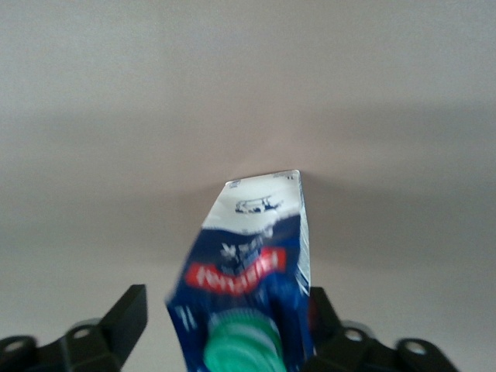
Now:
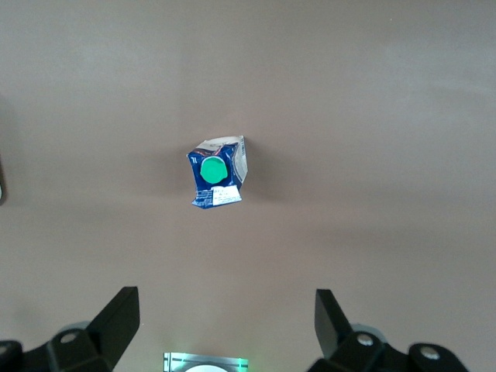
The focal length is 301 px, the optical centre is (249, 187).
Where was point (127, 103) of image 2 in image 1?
[77, 131]
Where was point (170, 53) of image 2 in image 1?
[136, 23]
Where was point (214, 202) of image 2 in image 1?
out of view
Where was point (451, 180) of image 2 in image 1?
out of view
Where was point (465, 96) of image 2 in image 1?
out of view
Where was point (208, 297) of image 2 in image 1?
out of view
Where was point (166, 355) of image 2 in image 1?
out of view
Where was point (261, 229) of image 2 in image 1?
hidden
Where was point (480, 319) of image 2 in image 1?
out of view
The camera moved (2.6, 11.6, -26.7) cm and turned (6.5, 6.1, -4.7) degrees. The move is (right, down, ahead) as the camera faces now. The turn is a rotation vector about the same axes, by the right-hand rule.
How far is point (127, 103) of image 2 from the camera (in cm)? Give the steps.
Same point in image 1: (77, 131)
Lens distortion: small
With the camera's turn undone = (77, 131) rotated by (-6.5, -6.1, 4.7) degrees = (39, 147)
Shift in x = 39 - 127 = -88 px
Pixels from centre = 39 - 249 = -210 px
Depth = (focal length × move right - pixels from centre × move ahead) / shift = (301 × 2.6 - (-210) × (-26.7)) / (-88) = (782.6 - 5607) / (-88) = -4824.4 / (-88) = 54.8 cm
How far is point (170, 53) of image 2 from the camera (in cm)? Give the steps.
Same point in image 1: (136, 23)
Lens distortion: small
With the camera's turn undone = (136, 23) rotated by (-6.5, -6.1, 4.7) degrees = (118, 49)
Shift in x = 118 - 170 = -52 px
Pixels from centre = 118 - 249 = -131 px
Depth = (focal length × move right - pixels from centre × move ahead) / shift = (301 × 2.6 - (-131) × (-26.7)) / (-52) = (782.6 - 3497.7) / (-52) = -2715.1 / (-52) = 52.2 cm
